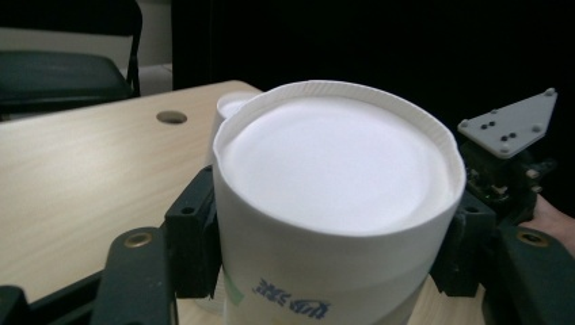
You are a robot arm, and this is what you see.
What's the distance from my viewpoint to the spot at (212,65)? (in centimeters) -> 158
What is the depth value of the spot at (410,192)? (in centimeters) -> 6
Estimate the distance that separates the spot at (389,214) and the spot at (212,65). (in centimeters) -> 166
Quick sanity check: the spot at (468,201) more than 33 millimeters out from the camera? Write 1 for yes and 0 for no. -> 1
